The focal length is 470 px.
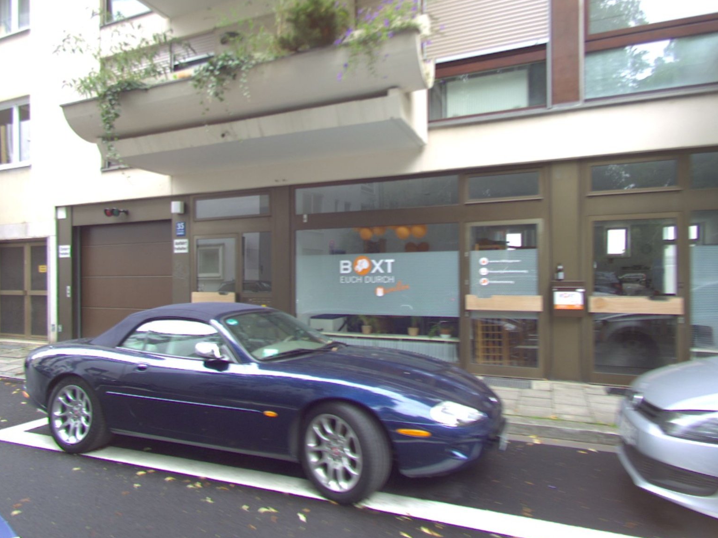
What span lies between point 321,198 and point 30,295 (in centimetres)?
699

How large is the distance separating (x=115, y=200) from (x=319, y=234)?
4.02 meters

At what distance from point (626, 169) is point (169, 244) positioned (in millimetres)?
7625

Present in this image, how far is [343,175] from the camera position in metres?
7.04

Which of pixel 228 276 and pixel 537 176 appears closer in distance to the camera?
pixel 537 176

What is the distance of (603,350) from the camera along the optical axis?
19.4 feet

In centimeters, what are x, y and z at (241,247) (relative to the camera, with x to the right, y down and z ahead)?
(-245, -45, 961)

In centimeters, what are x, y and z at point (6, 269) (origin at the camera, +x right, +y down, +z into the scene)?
(-815, 2, 1046)

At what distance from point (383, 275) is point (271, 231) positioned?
6.78ft

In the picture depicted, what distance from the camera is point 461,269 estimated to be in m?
6.58

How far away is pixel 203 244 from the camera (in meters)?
8.54

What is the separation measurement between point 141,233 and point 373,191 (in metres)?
4.60

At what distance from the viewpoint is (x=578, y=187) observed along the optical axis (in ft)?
19.6

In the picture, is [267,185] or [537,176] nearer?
[537,176]

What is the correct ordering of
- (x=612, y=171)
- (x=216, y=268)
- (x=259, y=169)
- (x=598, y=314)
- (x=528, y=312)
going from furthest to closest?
(x=216, y=268) > (x=259, y=169) > (x=612, y=171) > (x=528, y=312) > (x=598, y=314)

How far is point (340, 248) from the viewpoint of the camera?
942 centimetres

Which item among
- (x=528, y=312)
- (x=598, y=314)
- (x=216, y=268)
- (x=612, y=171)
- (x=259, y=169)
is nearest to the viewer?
(x=598, y=314)

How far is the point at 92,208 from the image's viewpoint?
9092 mm

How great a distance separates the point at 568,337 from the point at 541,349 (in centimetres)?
143

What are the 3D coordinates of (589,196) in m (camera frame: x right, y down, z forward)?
(2.87, -0.88, 5.92)

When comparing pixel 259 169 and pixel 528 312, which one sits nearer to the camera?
pixel 528 312

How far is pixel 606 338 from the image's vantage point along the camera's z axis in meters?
5.83

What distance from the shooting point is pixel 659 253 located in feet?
46.7
